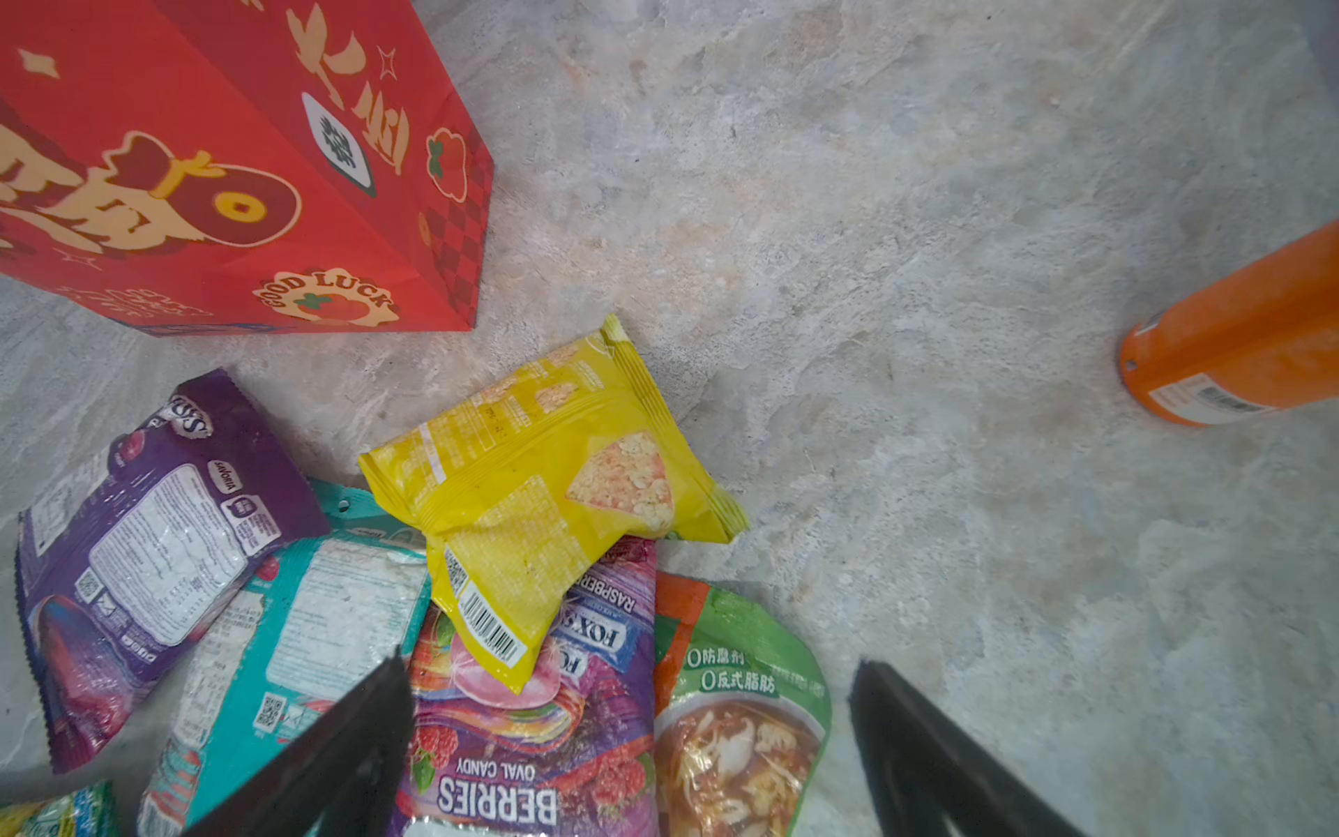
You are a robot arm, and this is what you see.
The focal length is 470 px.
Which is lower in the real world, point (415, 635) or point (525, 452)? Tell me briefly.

It's point (415, 635).

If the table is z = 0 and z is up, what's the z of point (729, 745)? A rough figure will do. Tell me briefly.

It's 0.02 metres up.

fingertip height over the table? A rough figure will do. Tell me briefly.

The drop is 0.14 metres.

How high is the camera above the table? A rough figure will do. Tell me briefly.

It's 0.24 metres up.

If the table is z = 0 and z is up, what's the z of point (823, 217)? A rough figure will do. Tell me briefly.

It's 0.00 metres up.

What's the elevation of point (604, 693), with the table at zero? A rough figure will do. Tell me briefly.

It's 0.04 metres up.

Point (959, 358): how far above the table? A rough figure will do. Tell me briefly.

It's 0.00 metres up.

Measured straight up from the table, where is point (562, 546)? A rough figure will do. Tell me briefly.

It's 0.08 metres up.

